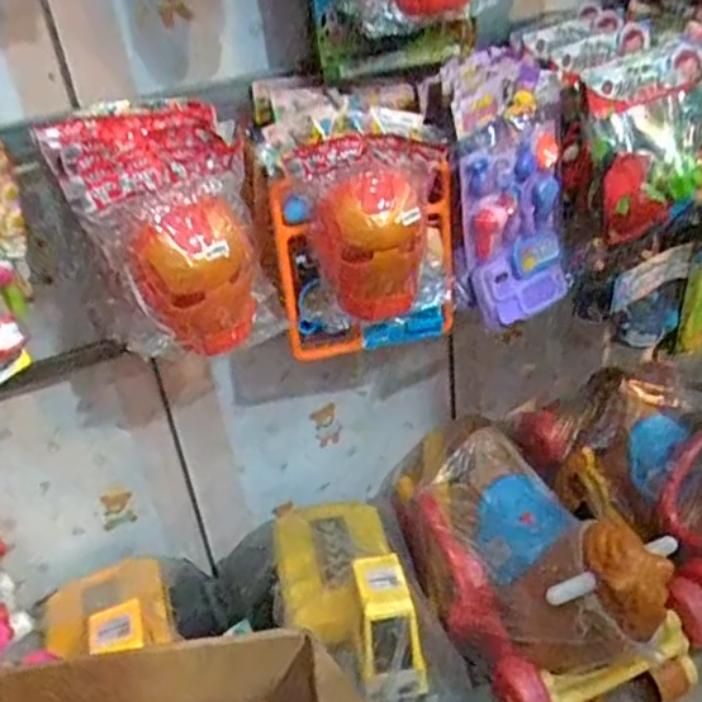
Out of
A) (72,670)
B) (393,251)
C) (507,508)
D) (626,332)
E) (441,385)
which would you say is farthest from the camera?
(441,385)

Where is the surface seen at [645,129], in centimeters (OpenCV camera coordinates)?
(43.6, -32.7, 108.5)

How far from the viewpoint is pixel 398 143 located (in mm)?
1009

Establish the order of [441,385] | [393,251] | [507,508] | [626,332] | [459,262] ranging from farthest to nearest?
[441,385] > [507,508] > [626,332] > [459,262] > [393,251]

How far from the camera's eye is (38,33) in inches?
39.93

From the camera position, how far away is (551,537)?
1.406 meters

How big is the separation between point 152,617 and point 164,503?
353 millimetres

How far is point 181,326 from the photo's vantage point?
37.19 inches

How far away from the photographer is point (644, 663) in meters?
1.269

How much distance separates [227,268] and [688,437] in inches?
45.52

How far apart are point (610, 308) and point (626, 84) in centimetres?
41.8

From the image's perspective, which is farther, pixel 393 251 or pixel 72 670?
pixel 393 251

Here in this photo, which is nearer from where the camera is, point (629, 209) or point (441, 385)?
point (629, 209)

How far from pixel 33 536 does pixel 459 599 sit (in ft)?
2.715

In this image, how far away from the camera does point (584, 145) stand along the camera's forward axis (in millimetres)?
1127

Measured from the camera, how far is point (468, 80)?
105.5 cm

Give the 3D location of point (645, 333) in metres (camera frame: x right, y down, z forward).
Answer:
(0.540, -0.031, 1.344)

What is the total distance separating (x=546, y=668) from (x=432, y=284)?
2.290 feet

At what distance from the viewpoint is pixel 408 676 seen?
1.186 meters

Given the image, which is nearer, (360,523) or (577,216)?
(577,216)

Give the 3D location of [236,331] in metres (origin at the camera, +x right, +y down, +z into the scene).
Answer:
(-0.153, -0.026, 0.979)

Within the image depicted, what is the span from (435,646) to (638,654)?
0.356 metres

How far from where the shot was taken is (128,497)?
1455 millimetres
